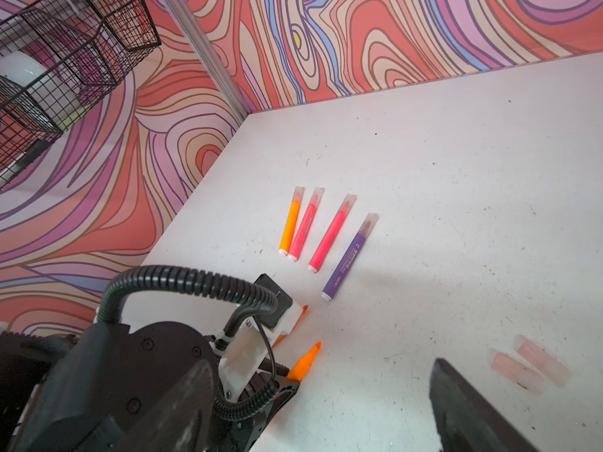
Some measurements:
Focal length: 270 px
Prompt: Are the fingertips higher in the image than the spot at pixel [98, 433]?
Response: yes

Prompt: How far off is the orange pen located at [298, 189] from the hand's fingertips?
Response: roughly 17.2 inches

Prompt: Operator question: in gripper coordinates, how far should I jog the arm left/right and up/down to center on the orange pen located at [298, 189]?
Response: 1.7 inches to the left, then 3.8 inches down

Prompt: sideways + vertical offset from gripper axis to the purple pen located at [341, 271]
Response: 1.1 inches to the right, then 5.5 inches down

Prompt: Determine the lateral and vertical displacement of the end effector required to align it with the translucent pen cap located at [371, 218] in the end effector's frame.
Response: 3.0 inches to the right, then 3.8 inches down

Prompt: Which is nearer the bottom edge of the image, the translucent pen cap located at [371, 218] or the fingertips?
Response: the fingertips

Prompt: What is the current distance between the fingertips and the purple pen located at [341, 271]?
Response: roughly 11.2 inches

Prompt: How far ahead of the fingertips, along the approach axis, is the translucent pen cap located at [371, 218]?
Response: roughly 12.2 inches

